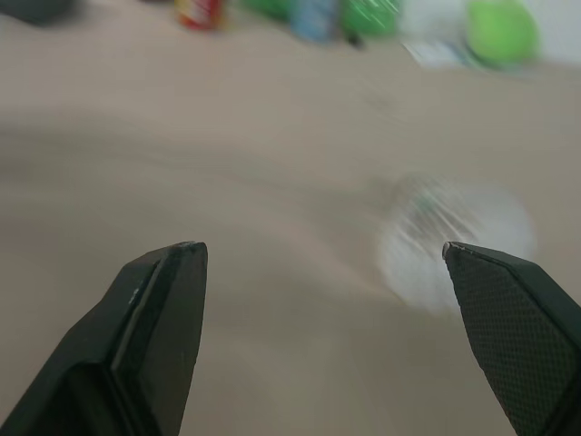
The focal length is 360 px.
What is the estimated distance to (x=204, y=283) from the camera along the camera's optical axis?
0.10 m

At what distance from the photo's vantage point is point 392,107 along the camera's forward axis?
1.047 feet

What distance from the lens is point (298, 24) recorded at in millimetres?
419

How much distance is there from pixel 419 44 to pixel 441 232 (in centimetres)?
35.9

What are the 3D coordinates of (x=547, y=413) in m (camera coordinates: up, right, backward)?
(-0.034, 0.045, -0.062)

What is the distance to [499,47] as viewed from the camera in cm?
43.7

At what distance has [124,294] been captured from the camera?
0.213 feet

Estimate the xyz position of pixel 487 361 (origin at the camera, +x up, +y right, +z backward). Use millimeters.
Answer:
(-33, 45, -82)

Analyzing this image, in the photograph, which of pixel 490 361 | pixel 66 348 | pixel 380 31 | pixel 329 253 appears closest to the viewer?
pixel 66 348

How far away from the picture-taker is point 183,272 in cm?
7.8

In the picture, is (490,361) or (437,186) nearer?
(490,361)

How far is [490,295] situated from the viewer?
80 millimetres

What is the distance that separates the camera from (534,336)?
0.215 feet

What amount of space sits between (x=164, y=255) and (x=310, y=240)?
118 mm

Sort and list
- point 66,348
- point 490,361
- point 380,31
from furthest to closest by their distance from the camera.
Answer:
point 380,31 → point 490,361 → point 66,348

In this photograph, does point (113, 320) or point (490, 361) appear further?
point (490, 361)

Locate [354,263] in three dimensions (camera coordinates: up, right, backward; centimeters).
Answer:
(-2.2, 3.2, -18.1)

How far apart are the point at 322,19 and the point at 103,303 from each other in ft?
1.45

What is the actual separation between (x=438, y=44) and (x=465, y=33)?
3.4cm

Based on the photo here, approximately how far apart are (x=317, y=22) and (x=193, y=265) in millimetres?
415

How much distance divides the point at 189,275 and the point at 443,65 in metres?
0.43

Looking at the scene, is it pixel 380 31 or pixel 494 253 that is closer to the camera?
pixel 494 253

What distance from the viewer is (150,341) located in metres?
0.06
